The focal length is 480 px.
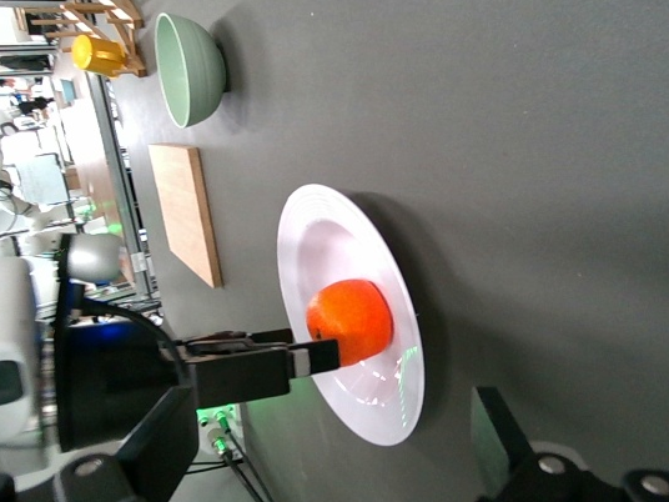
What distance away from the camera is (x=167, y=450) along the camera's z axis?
0.133 meters

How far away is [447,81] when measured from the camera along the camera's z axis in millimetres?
281

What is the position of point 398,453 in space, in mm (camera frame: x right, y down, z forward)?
(59, 184, 442)

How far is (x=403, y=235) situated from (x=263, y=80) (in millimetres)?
250

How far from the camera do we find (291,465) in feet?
2.410

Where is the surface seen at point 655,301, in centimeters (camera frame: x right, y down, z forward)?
(14.3, 2.3, 20.7)

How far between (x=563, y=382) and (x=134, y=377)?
0.248 m

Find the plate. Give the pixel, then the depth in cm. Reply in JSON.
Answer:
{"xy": [372, 412], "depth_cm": 40.1}

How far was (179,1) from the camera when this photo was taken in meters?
0.671

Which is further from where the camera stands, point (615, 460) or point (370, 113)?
point (370, 113)

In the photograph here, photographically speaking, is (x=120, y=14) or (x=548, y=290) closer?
(x=548, y=290)

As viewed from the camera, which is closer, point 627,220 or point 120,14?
point 627,220

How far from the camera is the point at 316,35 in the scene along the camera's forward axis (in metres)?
0.392

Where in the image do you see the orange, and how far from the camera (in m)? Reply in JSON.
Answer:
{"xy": [351, 321], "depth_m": 0.358}

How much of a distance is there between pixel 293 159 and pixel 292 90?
6.7 cm

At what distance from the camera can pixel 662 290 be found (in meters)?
0.204

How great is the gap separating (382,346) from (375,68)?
206 millimetres

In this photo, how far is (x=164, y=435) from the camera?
0.426 feet

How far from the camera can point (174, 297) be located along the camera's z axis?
126.5 centimetres
